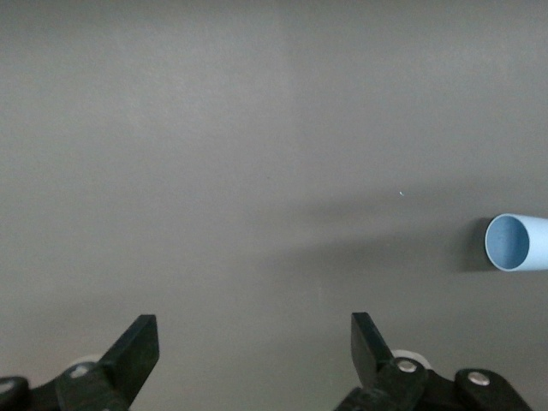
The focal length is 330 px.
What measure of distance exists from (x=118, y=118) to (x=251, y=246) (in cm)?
25.1

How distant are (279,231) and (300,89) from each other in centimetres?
19.7

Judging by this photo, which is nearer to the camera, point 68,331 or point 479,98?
point 479,98

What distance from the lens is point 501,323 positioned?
20.50 inches

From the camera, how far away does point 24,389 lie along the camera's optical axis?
98 millimetres

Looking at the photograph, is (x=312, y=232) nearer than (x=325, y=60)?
No

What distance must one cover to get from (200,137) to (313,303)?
294 millimetres

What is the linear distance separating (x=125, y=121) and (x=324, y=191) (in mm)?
286

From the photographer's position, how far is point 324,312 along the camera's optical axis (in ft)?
1.670

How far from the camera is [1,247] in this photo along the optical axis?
474mm

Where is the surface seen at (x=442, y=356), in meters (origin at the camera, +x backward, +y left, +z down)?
(-0.531, -0.267, 0.238)

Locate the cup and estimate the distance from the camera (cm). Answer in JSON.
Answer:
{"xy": [518, 243], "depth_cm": 45.4}

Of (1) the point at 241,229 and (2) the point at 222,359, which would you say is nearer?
(1) the point at 241,229

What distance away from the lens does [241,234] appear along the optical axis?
0.480 metres

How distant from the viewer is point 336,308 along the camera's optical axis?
1.668 feet

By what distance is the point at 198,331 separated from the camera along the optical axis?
0.511 meters

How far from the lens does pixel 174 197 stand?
0.465 meters

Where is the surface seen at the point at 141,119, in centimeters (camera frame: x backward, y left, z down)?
(-44.2, 18.0, -12.0)
